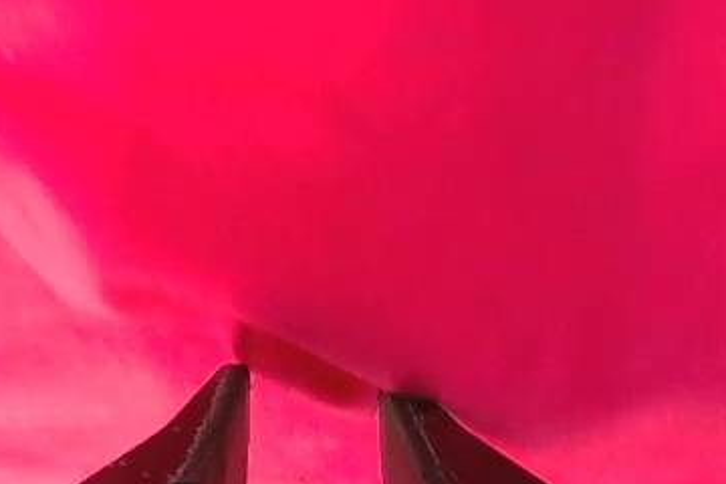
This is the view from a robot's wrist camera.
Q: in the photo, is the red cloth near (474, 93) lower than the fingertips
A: No.
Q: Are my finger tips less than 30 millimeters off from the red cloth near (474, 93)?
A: No.
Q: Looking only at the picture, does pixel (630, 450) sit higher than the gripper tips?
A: No.
